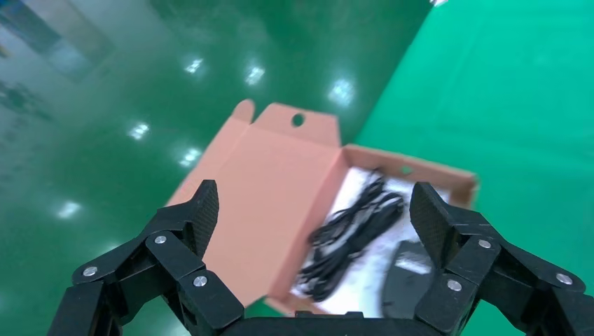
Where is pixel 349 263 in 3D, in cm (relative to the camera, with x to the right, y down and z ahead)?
(6.5, 11.6, 38.4)

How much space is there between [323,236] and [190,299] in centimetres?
34.5

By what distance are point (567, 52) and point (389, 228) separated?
14.76 inches

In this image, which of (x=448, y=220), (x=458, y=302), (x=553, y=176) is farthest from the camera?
(x=553, y=176)

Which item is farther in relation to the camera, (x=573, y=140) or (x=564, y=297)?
(x=573, y=140)

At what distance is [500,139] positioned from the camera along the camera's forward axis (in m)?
0.411

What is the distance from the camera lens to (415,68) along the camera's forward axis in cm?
52.7

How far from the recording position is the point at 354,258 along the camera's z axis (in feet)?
1.262

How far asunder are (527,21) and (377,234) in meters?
0.441

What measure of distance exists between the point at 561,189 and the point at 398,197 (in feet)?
0.603

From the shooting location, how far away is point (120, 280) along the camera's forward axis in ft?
0.310

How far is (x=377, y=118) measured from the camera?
0.500 meters

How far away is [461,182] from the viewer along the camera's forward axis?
14.21 inches

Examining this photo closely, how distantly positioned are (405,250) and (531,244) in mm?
135

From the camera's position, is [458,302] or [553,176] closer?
[458,302]

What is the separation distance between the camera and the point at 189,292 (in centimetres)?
8.2

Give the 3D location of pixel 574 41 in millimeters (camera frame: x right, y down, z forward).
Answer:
(408, -192, 447)

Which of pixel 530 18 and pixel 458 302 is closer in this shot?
pixel 458 302

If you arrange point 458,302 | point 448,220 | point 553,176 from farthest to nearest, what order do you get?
1. point 553,176
2. point 448,220
3. point 458,302

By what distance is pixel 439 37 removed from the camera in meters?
0.545

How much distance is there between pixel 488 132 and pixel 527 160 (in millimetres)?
61

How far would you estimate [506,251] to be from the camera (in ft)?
0.336

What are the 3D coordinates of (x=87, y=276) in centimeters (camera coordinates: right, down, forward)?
(-6.3, 3.1, 9.0)
